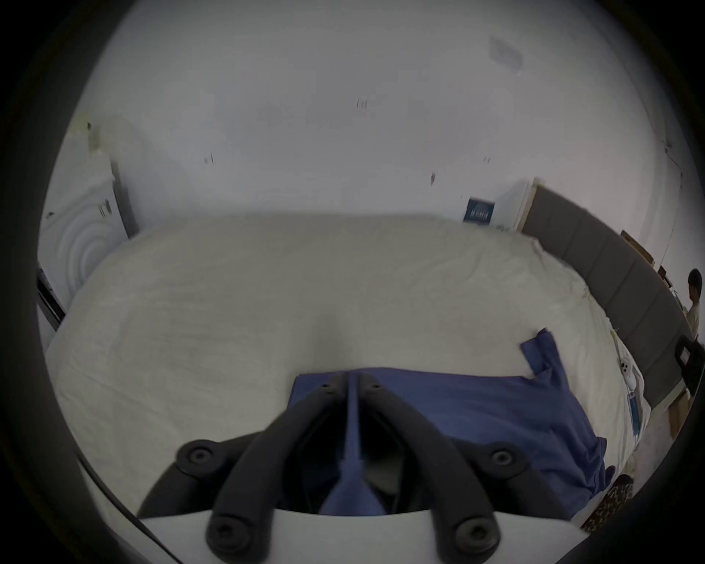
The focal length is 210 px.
(1) In terms of depth, which comes first from the camera: point 342,386 or point 353,129? Tell me briefly.
Solution: Should be point 342,386.
(2) In this photo, does point 330,337 lie less than 50 cm from the point the shot was taken from? (Y/N)
Solution: Y
(3) In this picture, how far from the camera is point 287,288 (cm)? Tell me briefly.
Solution: About 42.6 cm.
(4) What's the camera depth reading for point 382,369 (cm)? Answer in a sentence.
Solution: It's about 30.0 cm away.
(5) How far off is point 438,238 from whoever took this picture (cm)? Tell me briefly.
Solution: Roughly 68.6 cm from the viewpoint.
(6) Using depth, how far is point 357,146 from point 330,337 (cm)? Tell me briefly.
Solution: Somewhere around 73.3 cm.
(7) Distance, point 382,369 to point 353,129 (cm)? Tell me briefly.
Solution: Approximately 81.5 cm.
